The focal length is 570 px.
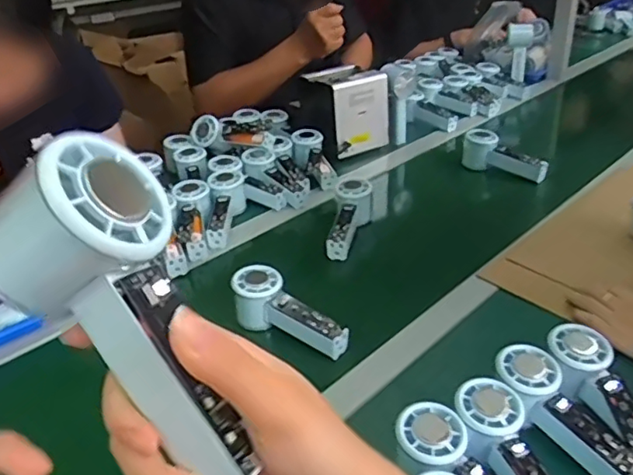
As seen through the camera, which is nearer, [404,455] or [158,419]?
[158,419]

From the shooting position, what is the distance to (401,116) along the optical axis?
3.612 ft

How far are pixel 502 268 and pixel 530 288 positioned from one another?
4.4 cm

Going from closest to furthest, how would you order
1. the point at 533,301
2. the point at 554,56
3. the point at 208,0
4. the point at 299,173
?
the point at 533,301
the point at 299,173
the point at 208,0
the point at 554,56

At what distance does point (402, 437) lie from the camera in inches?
18.45

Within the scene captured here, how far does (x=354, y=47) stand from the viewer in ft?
4.86

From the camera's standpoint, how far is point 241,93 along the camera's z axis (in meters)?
1.24

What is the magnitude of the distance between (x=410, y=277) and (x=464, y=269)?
0.400 ft

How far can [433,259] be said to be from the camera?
120.7 centimetres

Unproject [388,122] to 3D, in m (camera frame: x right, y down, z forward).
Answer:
(0.140, -0.222, 1.104)

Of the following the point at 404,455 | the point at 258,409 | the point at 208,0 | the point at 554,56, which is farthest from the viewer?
the point at 554,56

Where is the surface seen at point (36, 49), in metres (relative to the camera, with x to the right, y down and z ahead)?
(-0.417, -0.280, 0.861)

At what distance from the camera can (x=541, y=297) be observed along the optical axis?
0.69 metres

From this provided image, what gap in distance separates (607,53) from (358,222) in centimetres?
148.5

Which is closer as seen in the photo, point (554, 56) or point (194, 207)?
point (194, 207)

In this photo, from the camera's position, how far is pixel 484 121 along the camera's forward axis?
1230 mm

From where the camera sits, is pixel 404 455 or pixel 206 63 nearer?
pixel 404 455

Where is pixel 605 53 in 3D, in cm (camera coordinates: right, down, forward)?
(95.4, -60.8, 186.8)

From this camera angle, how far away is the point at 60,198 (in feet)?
0.68

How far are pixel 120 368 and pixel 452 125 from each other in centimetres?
103.6

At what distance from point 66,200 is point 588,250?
2.747 ft

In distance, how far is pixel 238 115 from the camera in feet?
3.79

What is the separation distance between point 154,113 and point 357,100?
40.61 inches
